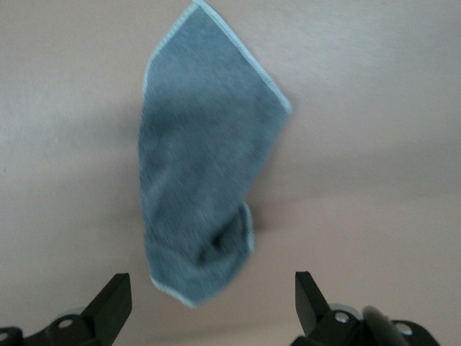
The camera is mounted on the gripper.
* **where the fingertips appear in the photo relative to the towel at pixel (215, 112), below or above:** below
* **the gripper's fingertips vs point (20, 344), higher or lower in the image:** higher
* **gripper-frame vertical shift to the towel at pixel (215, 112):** up by 4 in
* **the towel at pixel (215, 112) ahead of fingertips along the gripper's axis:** 3 in
